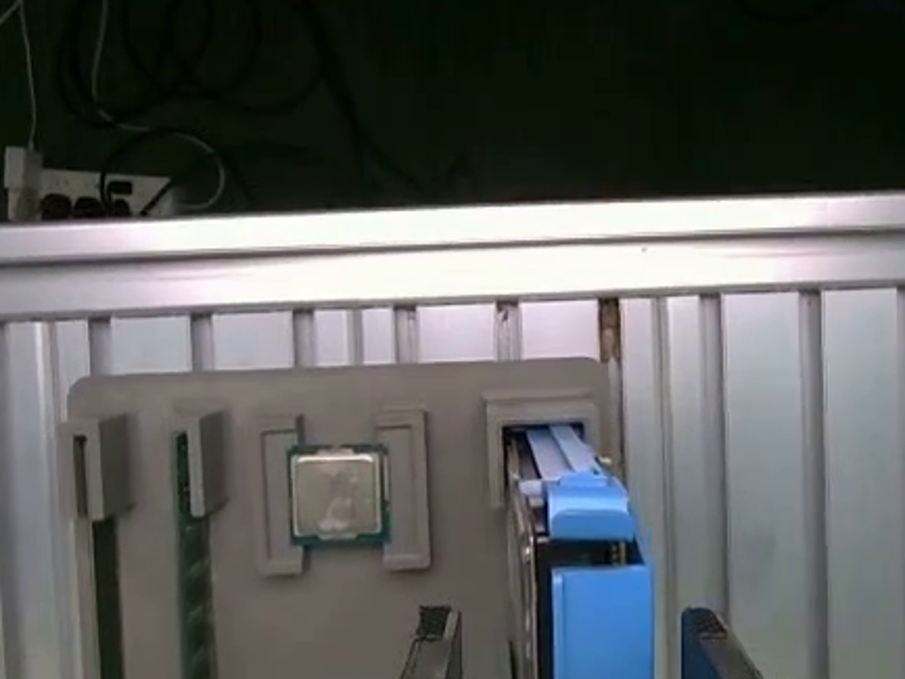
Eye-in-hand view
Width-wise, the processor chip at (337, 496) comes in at 4 centimeters.
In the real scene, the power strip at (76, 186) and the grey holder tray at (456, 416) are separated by 101 centimeters, point to point.
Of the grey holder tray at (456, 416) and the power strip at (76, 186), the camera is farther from the power strip.
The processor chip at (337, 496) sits 30 centimeters from the camera.
